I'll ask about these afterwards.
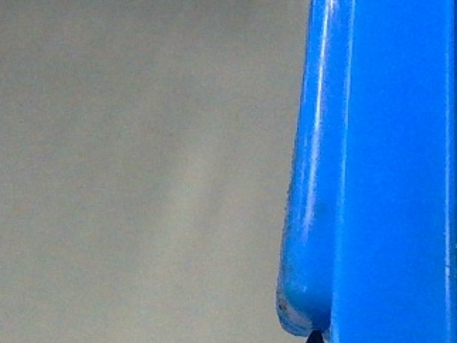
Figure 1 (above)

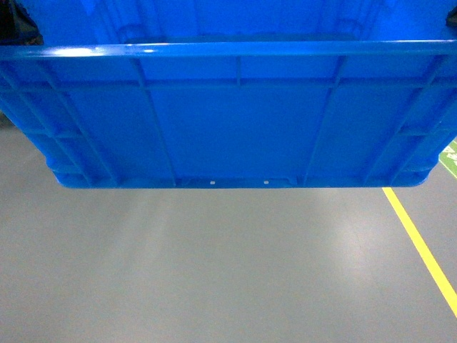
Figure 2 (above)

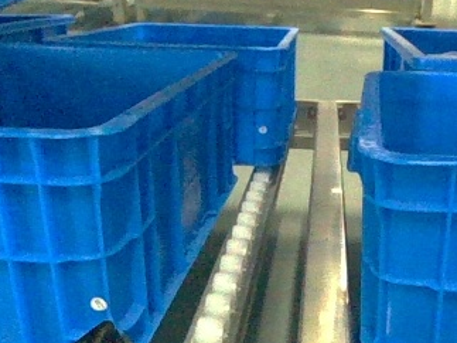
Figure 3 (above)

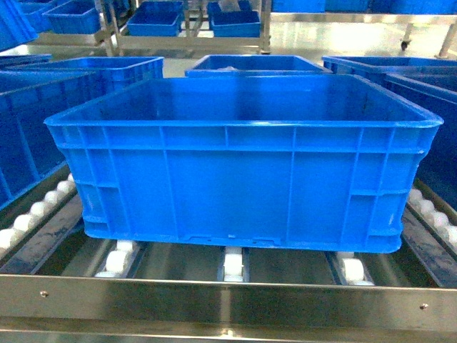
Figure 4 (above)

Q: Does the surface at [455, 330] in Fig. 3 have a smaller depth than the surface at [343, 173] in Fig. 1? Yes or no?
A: No
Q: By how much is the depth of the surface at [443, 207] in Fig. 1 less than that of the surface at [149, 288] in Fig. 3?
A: 0.353 meters
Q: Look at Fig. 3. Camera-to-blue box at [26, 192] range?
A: 0.336 meters
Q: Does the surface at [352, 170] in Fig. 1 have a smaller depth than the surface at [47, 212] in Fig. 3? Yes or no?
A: Yes
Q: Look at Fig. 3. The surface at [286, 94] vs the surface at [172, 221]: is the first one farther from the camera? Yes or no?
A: Yes
